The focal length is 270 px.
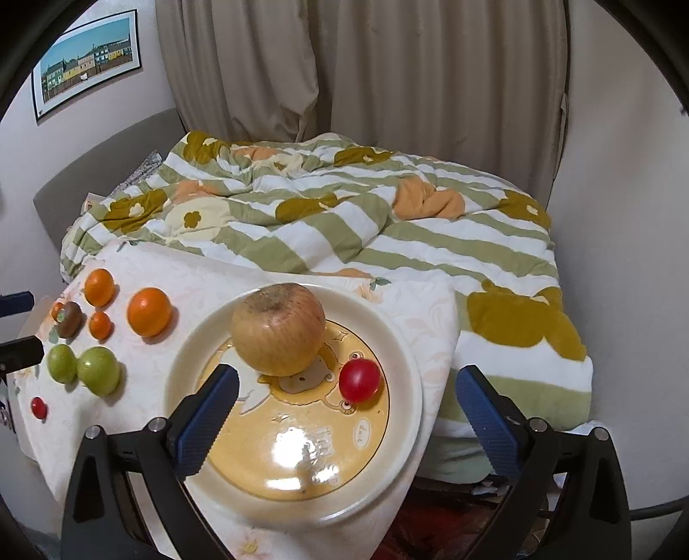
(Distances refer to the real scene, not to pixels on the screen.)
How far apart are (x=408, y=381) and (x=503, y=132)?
124.4cm

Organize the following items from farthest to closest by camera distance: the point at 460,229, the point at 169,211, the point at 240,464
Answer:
the point at 169,211, the point at 460,229, the point at 240,464

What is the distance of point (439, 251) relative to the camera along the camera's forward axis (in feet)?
1.936

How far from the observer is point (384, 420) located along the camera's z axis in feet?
0.576

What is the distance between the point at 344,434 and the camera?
172mm

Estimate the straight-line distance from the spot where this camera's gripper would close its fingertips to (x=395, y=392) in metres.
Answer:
0.072

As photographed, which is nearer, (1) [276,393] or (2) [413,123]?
(1) [276,393]

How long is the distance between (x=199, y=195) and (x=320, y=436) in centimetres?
93.5

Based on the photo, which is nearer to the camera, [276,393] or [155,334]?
[276,393]

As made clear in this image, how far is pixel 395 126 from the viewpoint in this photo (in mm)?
1053

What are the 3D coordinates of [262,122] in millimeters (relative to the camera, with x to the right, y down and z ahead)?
(-432, -900, 1123)

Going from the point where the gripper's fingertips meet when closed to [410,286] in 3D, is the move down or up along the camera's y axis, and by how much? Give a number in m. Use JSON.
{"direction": "up", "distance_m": 0.045}

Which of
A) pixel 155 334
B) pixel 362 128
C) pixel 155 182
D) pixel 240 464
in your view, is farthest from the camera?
pixel 362 128

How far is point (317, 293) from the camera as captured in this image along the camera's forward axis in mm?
233

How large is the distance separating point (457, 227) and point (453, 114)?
69.1 centimetres

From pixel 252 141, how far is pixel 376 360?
4.795 feet

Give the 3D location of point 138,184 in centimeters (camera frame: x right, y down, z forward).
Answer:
(-97.9, -52.3, 88.3)

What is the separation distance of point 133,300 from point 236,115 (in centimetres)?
136.7

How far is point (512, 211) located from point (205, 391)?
88.6 centimetres

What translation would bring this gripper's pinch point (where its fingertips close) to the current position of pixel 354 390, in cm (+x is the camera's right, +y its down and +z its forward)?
(0.5, 2.9, 4.5)

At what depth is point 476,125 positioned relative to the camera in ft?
2.913

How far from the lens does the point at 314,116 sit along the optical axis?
1070mm

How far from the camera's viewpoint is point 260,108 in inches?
41.78

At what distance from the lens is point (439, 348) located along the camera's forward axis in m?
0.209

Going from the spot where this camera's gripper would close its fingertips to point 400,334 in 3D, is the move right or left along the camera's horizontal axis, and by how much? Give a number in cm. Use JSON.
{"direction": "right", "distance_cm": 4.0}

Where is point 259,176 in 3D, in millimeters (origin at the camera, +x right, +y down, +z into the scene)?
(-310, -427, 853)

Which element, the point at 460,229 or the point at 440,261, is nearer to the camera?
the point at 440,261
